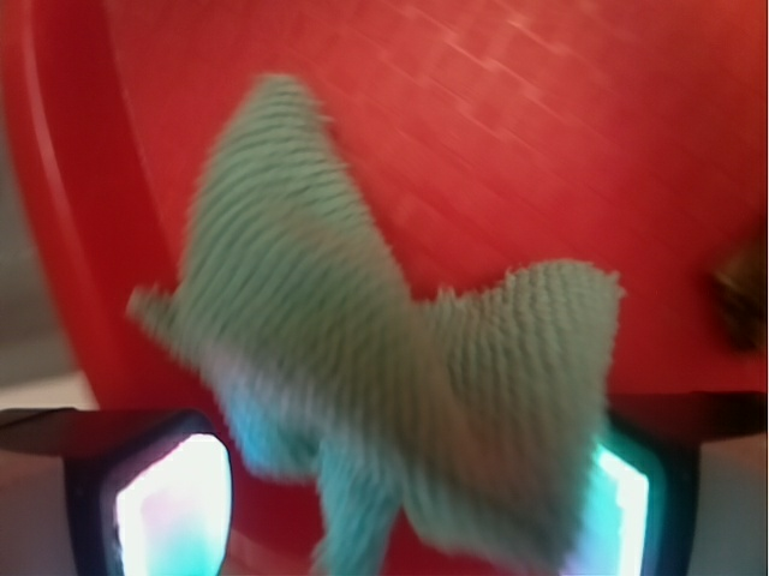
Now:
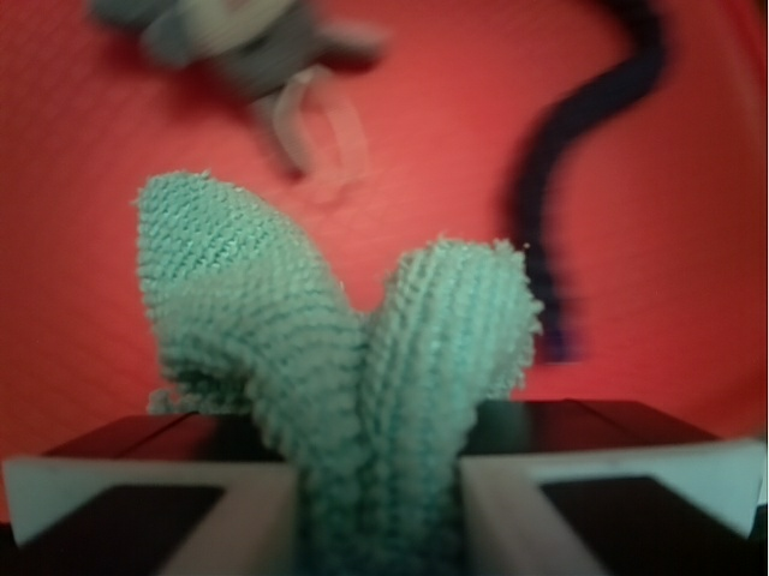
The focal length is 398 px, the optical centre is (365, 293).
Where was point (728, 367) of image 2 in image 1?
out of view
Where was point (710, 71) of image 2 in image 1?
out of view
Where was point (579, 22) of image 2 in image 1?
out of view
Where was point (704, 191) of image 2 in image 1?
out of view
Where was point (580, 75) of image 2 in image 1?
out of view
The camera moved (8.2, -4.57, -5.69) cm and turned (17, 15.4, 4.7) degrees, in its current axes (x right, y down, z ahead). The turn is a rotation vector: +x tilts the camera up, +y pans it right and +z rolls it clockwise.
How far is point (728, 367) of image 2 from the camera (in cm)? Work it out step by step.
Match in image 1: out of view, so can't triangulate
Depth ≈ 17.9 cm
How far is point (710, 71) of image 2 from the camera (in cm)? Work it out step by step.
Match in image 1: out of view, so can't triangulate
Depth ≈ 17.8 cm
